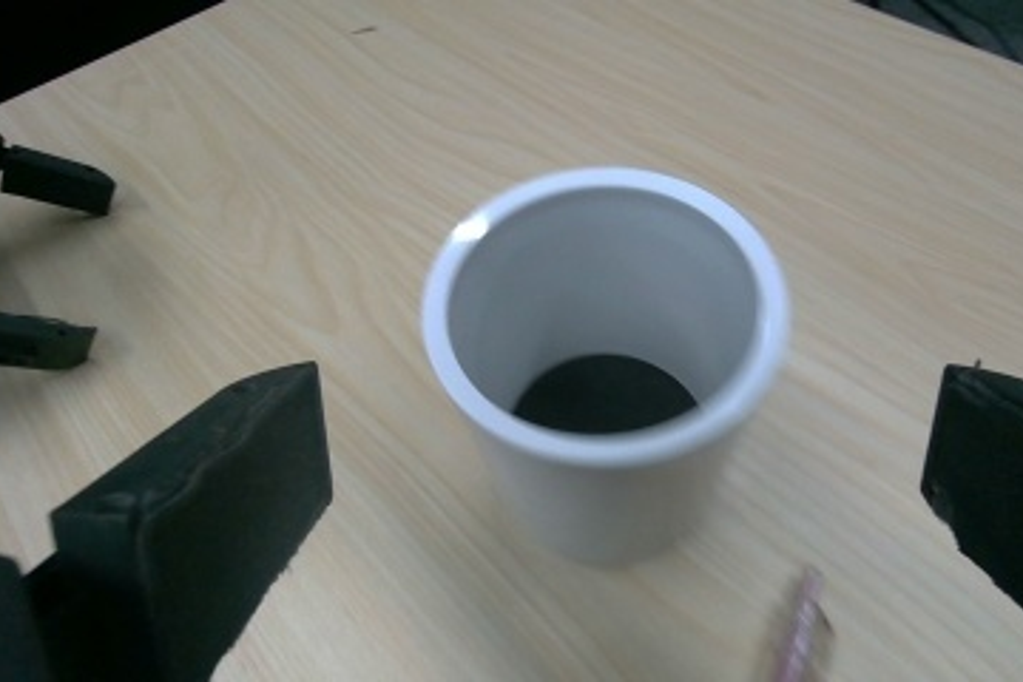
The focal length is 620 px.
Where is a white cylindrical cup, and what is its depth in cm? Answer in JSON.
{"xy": [606, 262], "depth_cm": 19.1}
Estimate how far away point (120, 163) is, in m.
0.34
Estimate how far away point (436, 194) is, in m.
0.31
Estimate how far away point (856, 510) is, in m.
0.21
